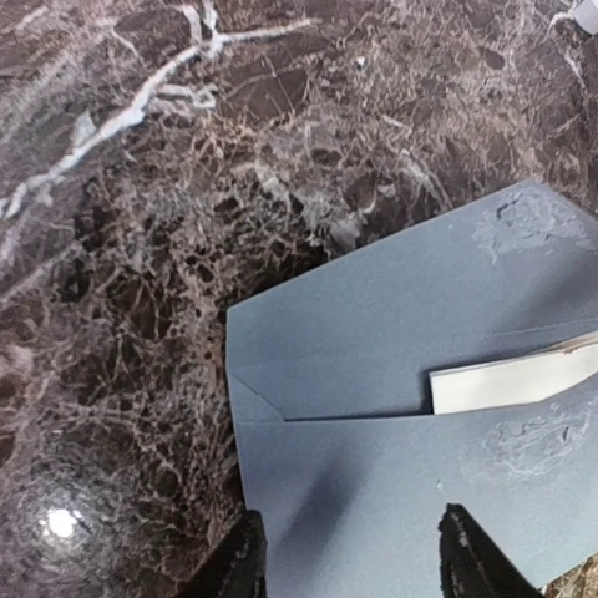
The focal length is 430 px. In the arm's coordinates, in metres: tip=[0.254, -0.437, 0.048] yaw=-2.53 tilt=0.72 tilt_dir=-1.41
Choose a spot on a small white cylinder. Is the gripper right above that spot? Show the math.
Small white cylinder: pixel (592, 15)
Spot straight below the gripper: (320, 500)
Offset right in the picture ≈ 0.195 m
Offset up in the picture ≈ 0.276 m
Picture right, in the arm's axes = (cos(yaw), sin(yaw)) = (cos(-2.53), sin(-2.53)) = (-0.819, -0.574)
Picture up, in the arm's axes = (-sin(yaw), cos(yaw)) = (0.574, -0.819)
Move = offset right · picture right + offset up · picture up = 0.195 · (-0.819, -0.574) + 0.276 · (0.574, -0.819) = (-0.001, -0.338) m
Goal = tip + move = (0.254, -0.437) + (-0.001, -0.338) = (0.253, -0.775) m
Length of the move = √((-0.001)² + (-0.338)²) = 0.338 m
Lined up (within 0.02 m)? 0.338 ≥ 0.02, so no
